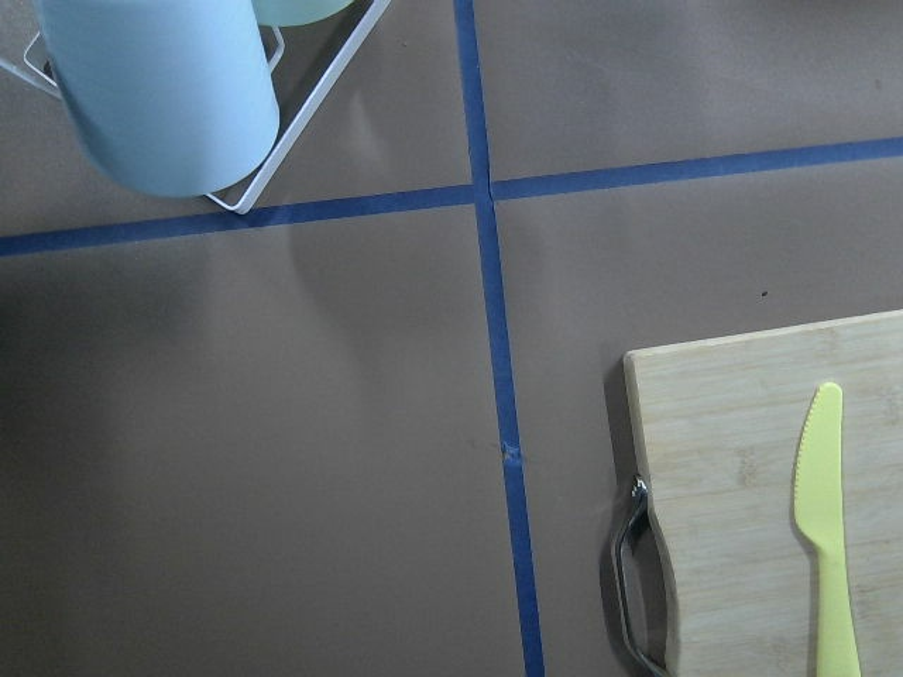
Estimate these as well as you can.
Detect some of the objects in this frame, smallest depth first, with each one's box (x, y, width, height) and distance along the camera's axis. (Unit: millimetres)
- light blue cup: [34, 0, 245, 196]; 207 mm
- yellow plastic knife: [794, 382, 67, 295]; 321 mm
- wooden cutting board: [625, 312, 278, 365]; 323 mm

